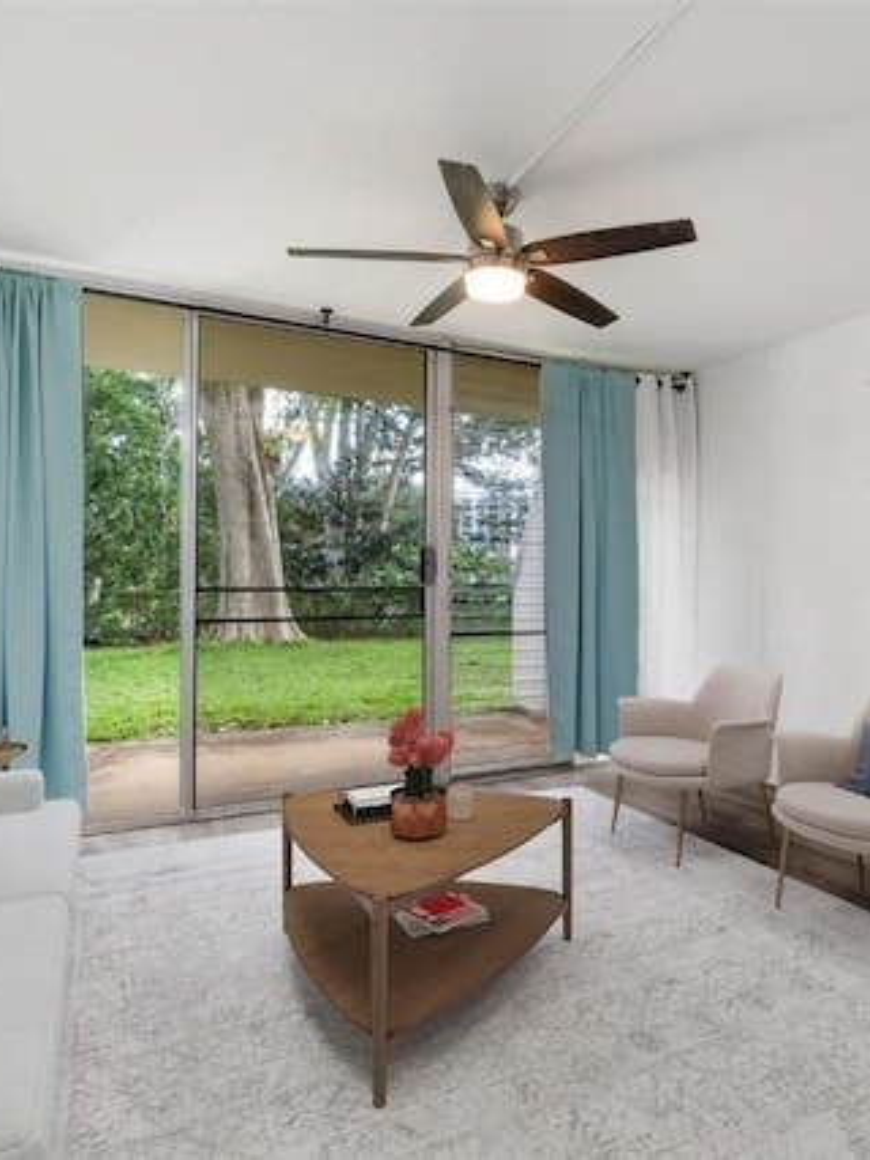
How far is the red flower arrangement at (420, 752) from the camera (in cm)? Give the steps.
Edges: (418, 707), (418, 797)
Physical size ≈ 28.0 cm
Size in pixels = 797 − 707 = 90 px
Focal length ≈ 780 px
Depth = focal length × physical size ÷ size in pixels = 780 × 28.0 ÷ 90 = 242.7 cm
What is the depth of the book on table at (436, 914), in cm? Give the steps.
Edges: (400, 927), (482, 904)
Physical size ≈ 27.0 cm
Size in pixels = √((482 − 400)² + (927 − 904)²) = 85 px
Depth = focal length × physical size ÷ size in pixels = 780 × 27.0 ÷ 85 = 247.8 cm
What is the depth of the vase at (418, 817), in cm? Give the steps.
Edges: (390, 817), (447, 817)
Physical size ≈ 17.1 cm
Size in pixels = 447 − 390 = 57 px
Depth = focal length × physical size ÷ size in pixels = 780 × 17.1 ÷ 57 = 234.0 cm
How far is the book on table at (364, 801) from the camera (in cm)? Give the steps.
Edges: (337, 804), (395, 794)
Physical size ≈ 19.3 cm
Size in pixels = √((395 − 337)² + (804 − 794)²) = 59 px
Depth = focal length × physical size ÷ size in pixels = 780 × 19.3 ÷ 59 = 255.2 cm
